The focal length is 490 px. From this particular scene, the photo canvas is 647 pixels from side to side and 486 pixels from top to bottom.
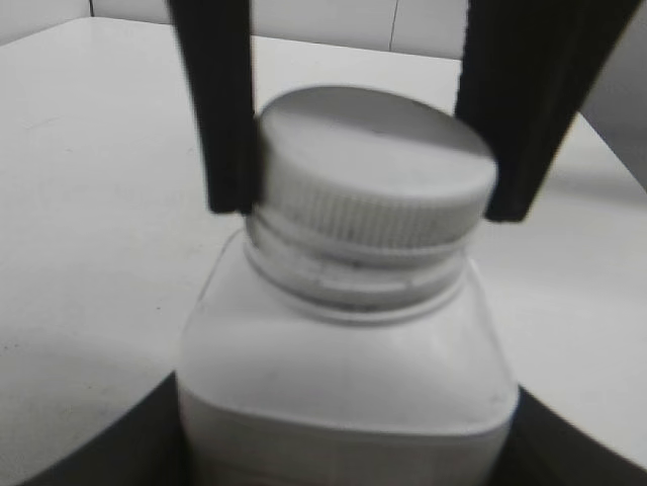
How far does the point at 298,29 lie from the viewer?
1.806 ft

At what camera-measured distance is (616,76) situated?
51.0 cm

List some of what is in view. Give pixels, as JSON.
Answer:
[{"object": "cap", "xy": [373, 163]}]

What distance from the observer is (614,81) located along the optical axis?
0.512 meters
